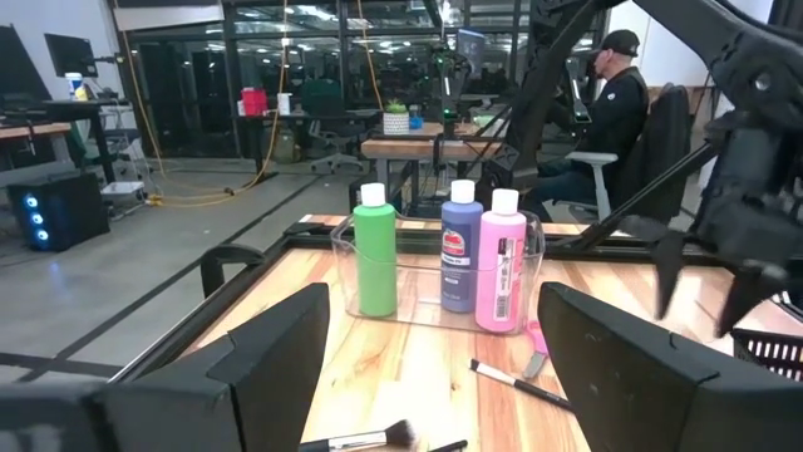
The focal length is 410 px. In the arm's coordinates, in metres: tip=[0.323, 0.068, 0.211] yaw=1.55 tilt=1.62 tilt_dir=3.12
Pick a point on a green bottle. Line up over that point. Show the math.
Green bottle: pixel (374, 214)
Where the gripper would land: below the picture
Offset right in the picture ≈ -0.047 m
Offset up in the picture ≈ 0.349 m
Picture right, in the arm's axes = (cos(yaw), sin(yaw)) = (cos(1.55), sin(1.55)) = (0.021, 1.000)
Picture up, in the arm's axes = (-sin(yaw), cos(yaw)) = (-1.000, 0.021)
Move = offset right × picture right + offset up × picture up = -0.047 × (0.021, 1.000) + 0.349 × (-1.000, 0.021) = (-0.350, -0.040) m
Target = tip + move = (0.323, 0.068) + (-0.350, -0.040) = (-0.027, 0.028) m
Length of the move = √((-0.350)² + (-0.040)²) = 0.352 m
Lined up before the move (within 0.02 m)? 0.352 ≥ 0.02, so no
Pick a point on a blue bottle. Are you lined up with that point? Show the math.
Blue bottle: pixel (461, 214)
Where the gripper would land: below the picture
Offset right in the picture ≈ 0.052 m
Offset up in the picture ≈ 0.353 m
Picture right, in the arm's axes = (cos(yaw), sin(yaw)) = (cos(1.55), sin(1.55)) = (0.021, 1.000)
Picture up, in the arm's axes = (-sin(yaw), cos(yaw)) = (-1.000, 0.021)
Move = offset right × picture right + offset up × picture up = 0.052 × (0.021, 1.000) + 0.353 × (-1.000, 0.021) = (-0.352, 0.059) m
Target = tip + move = (0.323, 0.068) + (-0.352, 0.059) = (-0.029, 0.127) m
Length of the move = √((-0.352)² + 0.059²) = 0.357 m
Lined up (within 0.02 m)? 0.357 ≥ 0.02, so no
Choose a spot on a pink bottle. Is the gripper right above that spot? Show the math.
Pink bottle: pixel (503, 224)
Where the gripper would land: below the picture
Offset right in the picture ≈ 0.093 m
Offset up in the picture ≈ 0.320 m
Picture right, in the arm's axes = (cos(yaw), sin(yaw)) = (cos(1.55), sin(1.55)) = (0.021, 1.000)
Picture up, in the arm's axes = (-sin(yaw), cos(yaw)) = (-1.000, 0.021)
Move = offset right × picture right + offset up × picture up = 0.093 × (0.021, 1.000) + 0.320 × (-1.000, 0.021) = (-0.318, 0.100) m
Target = tip + move = (0.323, 0.068) + (-0.318, 0.100) = (0.005, 0.168) m
Length of the move = √((-0.318)² + 0.100²) = 0.333 m
Lined up (within 0.02 m)? 0.333 ≥ 0.02, so no
